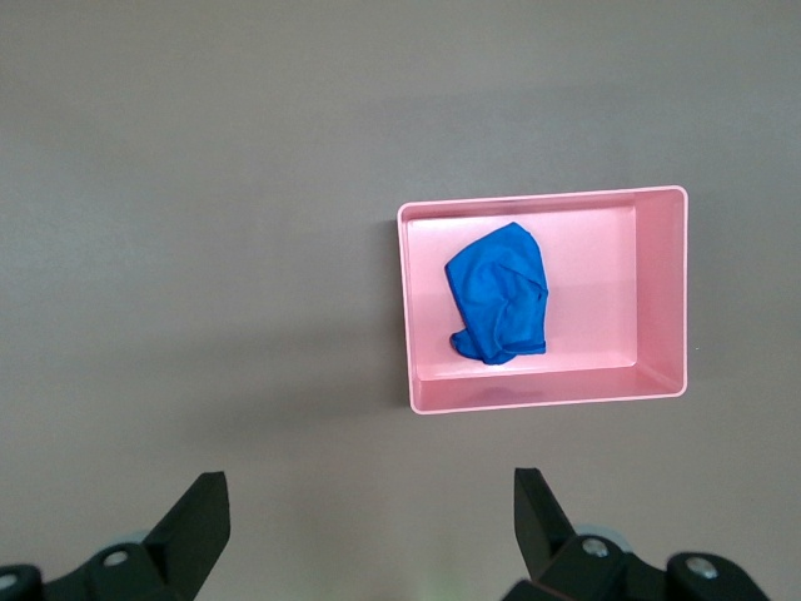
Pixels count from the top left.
Ignore everything else; how wide is the cloth? (Unit: centimetres)
=> The width across the cloth works out to 12cm.
Longest visible extent of the cloth? (Unit: centimetres)
=> In real life, the cloth is about 17cm long.
